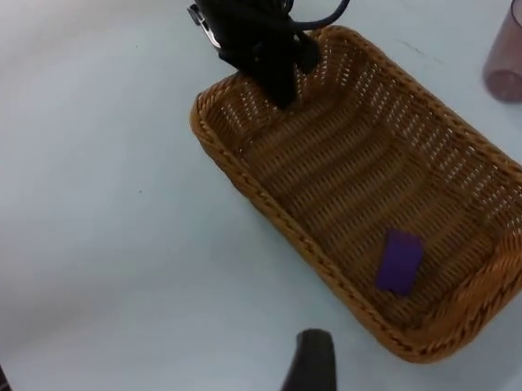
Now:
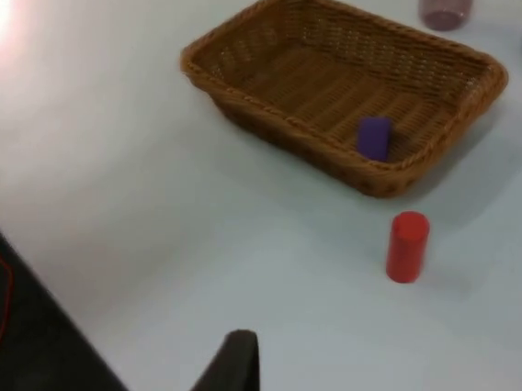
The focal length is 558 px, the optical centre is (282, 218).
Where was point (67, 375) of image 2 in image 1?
hidden
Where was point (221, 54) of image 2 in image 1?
[242, 105]
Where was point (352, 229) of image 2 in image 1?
[351, 378]
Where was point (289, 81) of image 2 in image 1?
[315, 145]
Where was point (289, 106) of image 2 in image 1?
[309, 184]
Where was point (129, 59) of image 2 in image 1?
[133, 63]
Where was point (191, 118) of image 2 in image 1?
[194, 173]
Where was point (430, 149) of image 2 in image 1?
[460, 330]
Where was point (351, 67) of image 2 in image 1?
[390, 140]
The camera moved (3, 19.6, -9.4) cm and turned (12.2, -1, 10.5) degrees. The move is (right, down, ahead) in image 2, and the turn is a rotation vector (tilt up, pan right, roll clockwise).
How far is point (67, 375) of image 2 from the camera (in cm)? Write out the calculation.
In image 1: hidden, so can't triangulate
Estimated depth ≈ 126.8 cm
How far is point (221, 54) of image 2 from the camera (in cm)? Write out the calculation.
In image 1: (242, 105)
Lens distortion: small
Corrected for the turn = (242, 105) rotated by (-12.2, 1, -10.5) degrees = (244, 233)
Disparity in y = 233 - 54 = 179 px
Pixels from centre = 233 - 218 = 15 px
Depth = (focal length × move down - pixels from centre × move ahead) / disparity = (558 × 19.6 - 15 × (-9.4)) / 179 = (10936.8 - (-141)) / 179 = 11077.8 / 179 = 61.9 cm
